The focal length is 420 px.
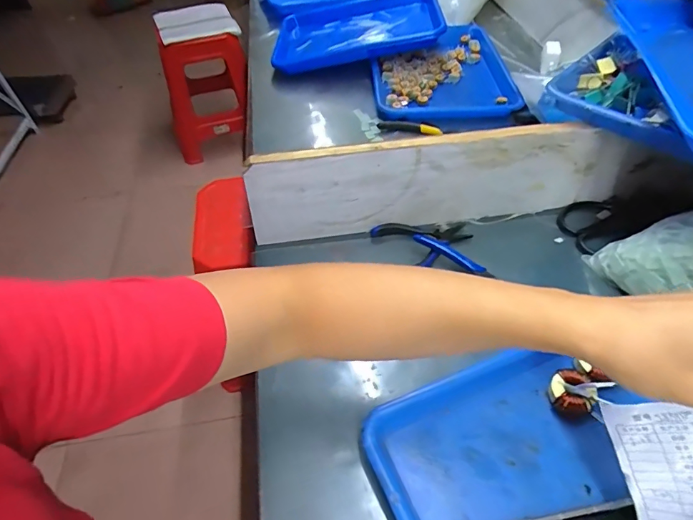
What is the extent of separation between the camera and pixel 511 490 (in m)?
0.355

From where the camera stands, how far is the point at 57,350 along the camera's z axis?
189mm

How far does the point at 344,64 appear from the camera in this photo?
0.807 metres

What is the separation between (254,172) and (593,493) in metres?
0.432

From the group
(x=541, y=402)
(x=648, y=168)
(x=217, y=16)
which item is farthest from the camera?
(x=217, y=16)

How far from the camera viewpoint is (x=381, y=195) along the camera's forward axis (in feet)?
1.664

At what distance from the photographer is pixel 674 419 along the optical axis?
0.932 ft

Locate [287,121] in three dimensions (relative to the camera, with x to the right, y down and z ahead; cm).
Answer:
(-11.6, -27.1, 82.6)

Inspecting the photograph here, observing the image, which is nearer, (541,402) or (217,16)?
(541,402)

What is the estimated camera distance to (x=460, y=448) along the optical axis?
0.374 meters

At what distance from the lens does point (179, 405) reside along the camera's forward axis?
3.746ft

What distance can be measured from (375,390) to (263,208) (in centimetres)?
23.9

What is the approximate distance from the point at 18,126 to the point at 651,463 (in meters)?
2.705

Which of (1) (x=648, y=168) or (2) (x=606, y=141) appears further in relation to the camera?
(1) (x=648, y=168)

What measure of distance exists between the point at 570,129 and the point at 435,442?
367 mm

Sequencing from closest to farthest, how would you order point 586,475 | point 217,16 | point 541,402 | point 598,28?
1. point 586,475
2. point 541,402
3. point 598,28
4. point 217,16

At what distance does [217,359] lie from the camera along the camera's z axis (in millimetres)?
247

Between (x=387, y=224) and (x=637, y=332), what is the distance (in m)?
0.335

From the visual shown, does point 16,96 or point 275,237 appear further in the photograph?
point 16,96

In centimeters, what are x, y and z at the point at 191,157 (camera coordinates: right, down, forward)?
(-71.7, -47.6, 195.1)

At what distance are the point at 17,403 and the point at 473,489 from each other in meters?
0.332

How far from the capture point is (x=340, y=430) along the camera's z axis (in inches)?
15.38

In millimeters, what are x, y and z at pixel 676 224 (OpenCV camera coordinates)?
(350, -37, 448)
